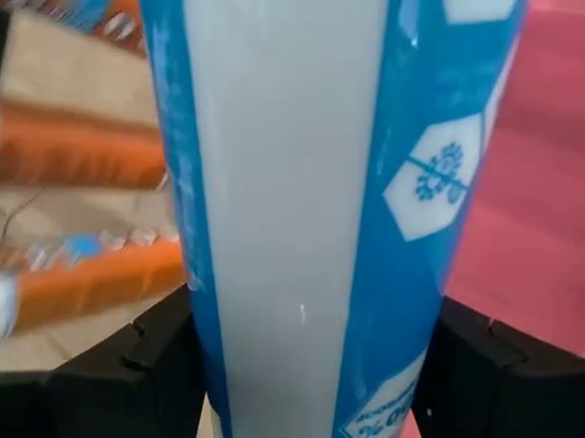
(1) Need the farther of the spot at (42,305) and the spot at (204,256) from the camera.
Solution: The spot at (42,305).
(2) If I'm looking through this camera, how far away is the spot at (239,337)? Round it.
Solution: Around 3 inches.
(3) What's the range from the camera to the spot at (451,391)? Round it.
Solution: Around 3 inches.
